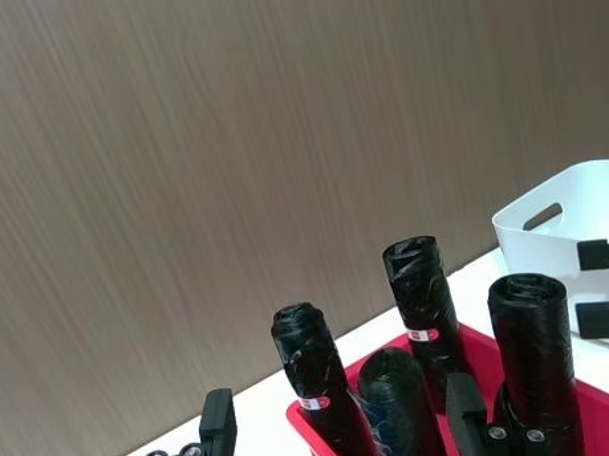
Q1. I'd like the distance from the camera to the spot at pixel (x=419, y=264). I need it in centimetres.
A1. 41.7 centimetres from the camera.

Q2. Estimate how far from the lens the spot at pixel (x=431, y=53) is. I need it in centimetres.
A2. Looks like 63.3 centimetres.

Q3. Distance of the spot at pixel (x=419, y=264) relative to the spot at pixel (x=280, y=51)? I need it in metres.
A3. roughly 0.283 metres

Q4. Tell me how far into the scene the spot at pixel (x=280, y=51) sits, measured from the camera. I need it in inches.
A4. Somewhere near 21.8 inches.

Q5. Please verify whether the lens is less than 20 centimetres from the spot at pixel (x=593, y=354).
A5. No.

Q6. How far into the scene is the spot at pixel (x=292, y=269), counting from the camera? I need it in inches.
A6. I'd say 23.9 inches.

